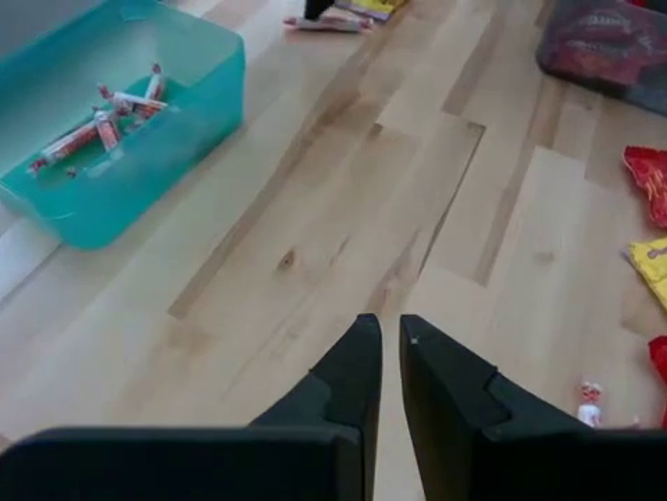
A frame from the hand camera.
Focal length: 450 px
Operator: Which is the closer of the two, pixel 531,279 or pixel 630,50?
Robot: pixel 531,279
Operator: What is the range offset of pixel 261,127 behind pixel 367,258 in meters? Number only.
Robot: 0.068
Operator: I'd like the distance from the camera to pixel 638,287. Use meters. Number only.
Robot: 0.301
Operator: Looking at this photo, what's the depth of pixel 520,213 in meters? Number only.
Robot: 0.334
Operator: Pixel 343,184 — depth in meters? Number only.
Robot: 0.344
Operator: Q: distance between pixel 638,287 and pixel 630,50 in meters? Number only.
Robot: 0.219
